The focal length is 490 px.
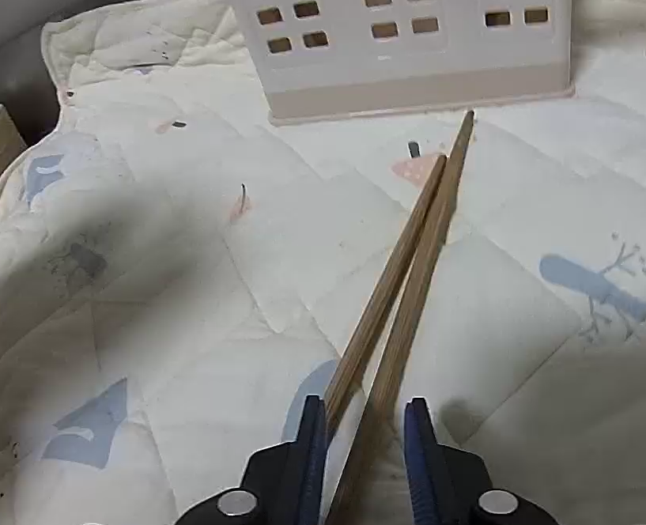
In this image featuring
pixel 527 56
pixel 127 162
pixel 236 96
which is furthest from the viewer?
pixel 236 96

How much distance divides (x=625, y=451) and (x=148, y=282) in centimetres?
21.2

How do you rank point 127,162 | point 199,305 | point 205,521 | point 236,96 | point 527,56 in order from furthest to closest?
1. point 236,96
2. point 127,162
3. point 527,56
4. point 199,305
5. point 205,521

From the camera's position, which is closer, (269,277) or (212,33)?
(269,277)

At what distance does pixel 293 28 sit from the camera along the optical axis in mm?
251

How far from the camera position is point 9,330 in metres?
0.235

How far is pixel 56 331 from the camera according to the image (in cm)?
22.2

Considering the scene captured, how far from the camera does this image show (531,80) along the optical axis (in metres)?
0.248

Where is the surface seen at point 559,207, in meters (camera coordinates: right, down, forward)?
(0.101, -0.025, 0.191)

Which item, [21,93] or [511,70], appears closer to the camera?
[511,70]

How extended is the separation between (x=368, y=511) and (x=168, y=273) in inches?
5.89

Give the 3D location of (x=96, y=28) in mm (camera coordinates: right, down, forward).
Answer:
(-205, -211, 368)

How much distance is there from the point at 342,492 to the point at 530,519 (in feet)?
0.241

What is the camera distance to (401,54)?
0.818 ft

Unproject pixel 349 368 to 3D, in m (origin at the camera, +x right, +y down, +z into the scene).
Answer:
(0.009, 0.036, 0.161)

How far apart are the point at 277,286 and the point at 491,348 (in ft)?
0.300

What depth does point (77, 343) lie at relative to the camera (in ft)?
0.694

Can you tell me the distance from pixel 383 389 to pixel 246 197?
0.142 m

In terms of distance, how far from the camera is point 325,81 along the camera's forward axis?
272 mm

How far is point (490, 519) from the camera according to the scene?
7.0 cm

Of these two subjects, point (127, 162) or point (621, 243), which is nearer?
point (621, 243)

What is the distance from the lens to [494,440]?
0.132 m
